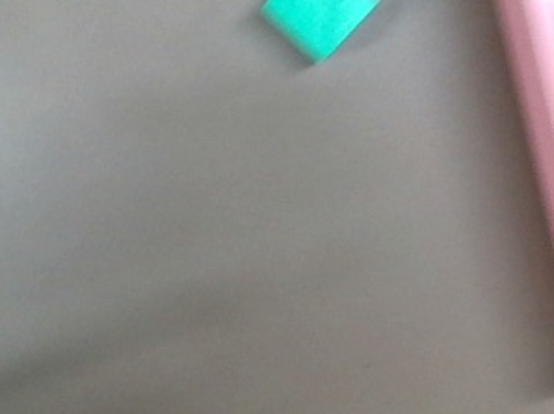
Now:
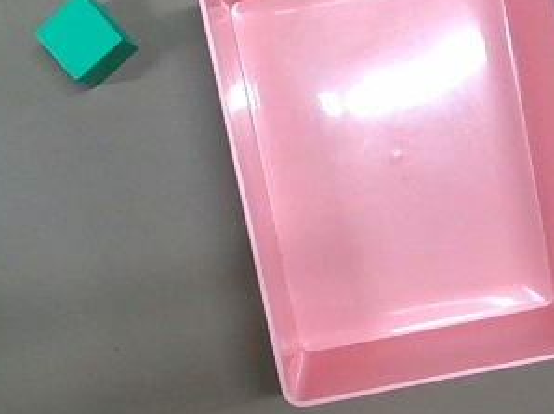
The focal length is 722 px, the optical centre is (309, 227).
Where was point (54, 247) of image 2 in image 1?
[286, 261]
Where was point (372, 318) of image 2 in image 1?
out of view
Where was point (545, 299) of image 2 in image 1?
out of view
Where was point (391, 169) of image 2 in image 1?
out of view
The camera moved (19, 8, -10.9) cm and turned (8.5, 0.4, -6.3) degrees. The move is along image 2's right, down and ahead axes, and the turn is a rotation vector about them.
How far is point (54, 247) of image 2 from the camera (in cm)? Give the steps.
Same point in image 1: (286, 261)
Lens distortion: small
Without the rotation = (286, 261) rotated by (-8.5, -0.4, 6.3) degrees = (271, 367)
Disparity in x = 271 - 54 = 217 px
Pixels from centre = 271 - 309 = -38 px
Depth = (focal length × move right - pixels from centre × move ahead) / disparity = (722 × 19 - (-38) × (-10.9)) / 217 = (13718 - 414.2) / 217 = 13303.8 / 217 = 61.3 cm
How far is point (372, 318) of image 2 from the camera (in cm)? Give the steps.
Same point in image 1: out of view, so can't triangulate
Depth ≈ 61.1 cm
